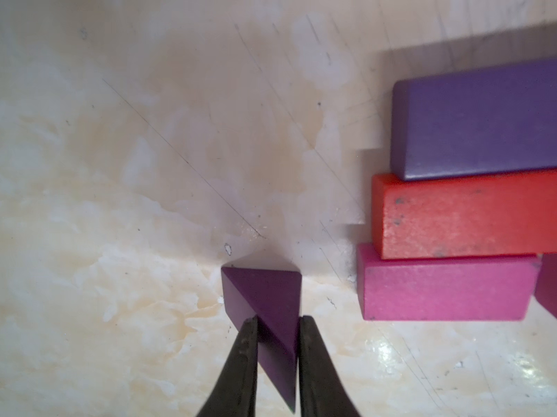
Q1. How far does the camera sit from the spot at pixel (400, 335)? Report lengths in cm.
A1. approximately 12.4 centimetres

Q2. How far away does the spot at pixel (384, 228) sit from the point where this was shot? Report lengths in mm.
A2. approximately 88 millimetres

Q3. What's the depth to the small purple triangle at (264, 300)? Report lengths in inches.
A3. approximately 4.0 inches

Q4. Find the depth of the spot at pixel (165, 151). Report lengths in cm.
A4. approximately 10.1 centimetres

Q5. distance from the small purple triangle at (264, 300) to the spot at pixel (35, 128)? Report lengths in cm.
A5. approximately 12.8 centimetres

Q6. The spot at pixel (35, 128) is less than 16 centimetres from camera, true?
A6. yes

